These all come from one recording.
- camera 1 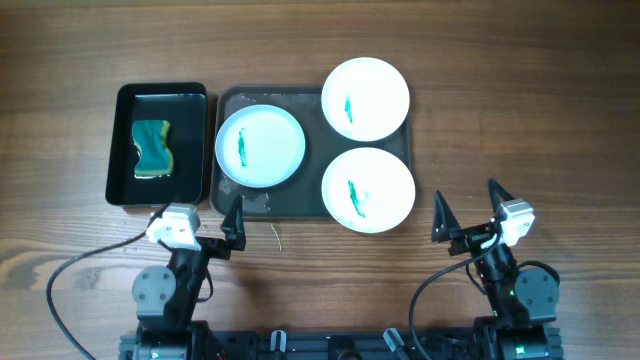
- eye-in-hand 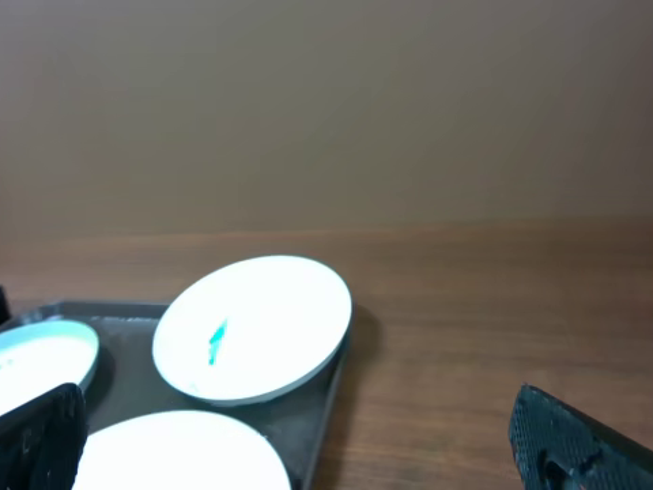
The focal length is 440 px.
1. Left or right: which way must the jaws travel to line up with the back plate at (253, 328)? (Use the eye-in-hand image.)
left
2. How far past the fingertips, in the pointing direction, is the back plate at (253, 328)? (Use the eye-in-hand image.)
28.1cm
